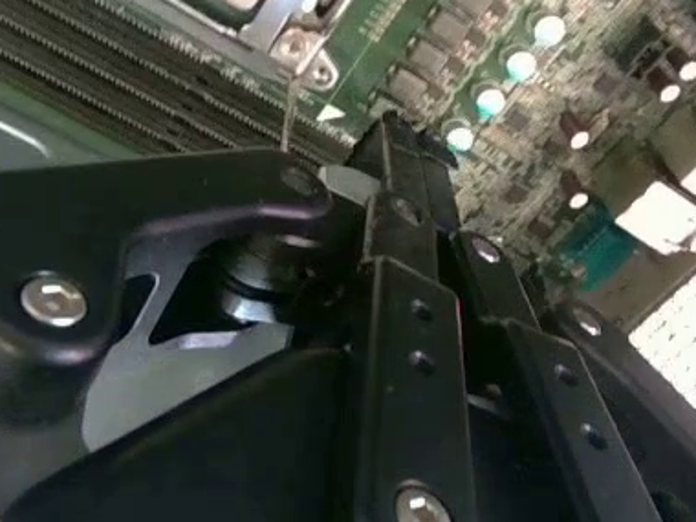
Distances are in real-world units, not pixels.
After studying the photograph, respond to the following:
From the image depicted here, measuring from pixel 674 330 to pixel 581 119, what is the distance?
0.068 m

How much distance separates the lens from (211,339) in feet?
0.347

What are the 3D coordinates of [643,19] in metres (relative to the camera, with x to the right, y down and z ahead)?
(0.084, -0.069, 0.201)

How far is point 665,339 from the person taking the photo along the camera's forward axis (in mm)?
210

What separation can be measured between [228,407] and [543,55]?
16.8cm

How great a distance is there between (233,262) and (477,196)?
0.147 metres

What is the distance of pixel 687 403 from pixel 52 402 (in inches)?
3.41

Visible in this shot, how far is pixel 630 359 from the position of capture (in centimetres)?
11.3

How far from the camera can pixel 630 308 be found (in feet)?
0.742

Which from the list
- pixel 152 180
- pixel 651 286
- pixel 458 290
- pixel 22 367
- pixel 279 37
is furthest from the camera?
pixel 651 286

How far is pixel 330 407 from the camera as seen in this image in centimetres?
8.0

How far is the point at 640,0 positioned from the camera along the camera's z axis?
0.198m

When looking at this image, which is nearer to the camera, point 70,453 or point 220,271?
point 70,453

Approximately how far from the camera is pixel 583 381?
94mm

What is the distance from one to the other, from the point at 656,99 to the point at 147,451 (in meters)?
0.199

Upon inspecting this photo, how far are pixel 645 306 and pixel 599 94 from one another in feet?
0.216

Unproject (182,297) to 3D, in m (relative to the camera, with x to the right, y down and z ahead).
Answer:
(-0.024, 0.005, 0.107)

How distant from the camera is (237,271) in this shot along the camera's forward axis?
0.106m

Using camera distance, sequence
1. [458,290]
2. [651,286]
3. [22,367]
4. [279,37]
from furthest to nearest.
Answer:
[651,286], [279,37], [458,290], [22,367]

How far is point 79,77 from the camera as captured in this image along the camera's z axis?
215 mm

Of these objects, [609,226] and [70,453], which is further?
[609,226]

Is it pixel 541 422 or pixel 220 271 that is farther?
pixel 220 271

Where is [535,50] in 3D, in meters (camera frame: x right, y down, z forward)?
(0.055, -0.061, 0.207)
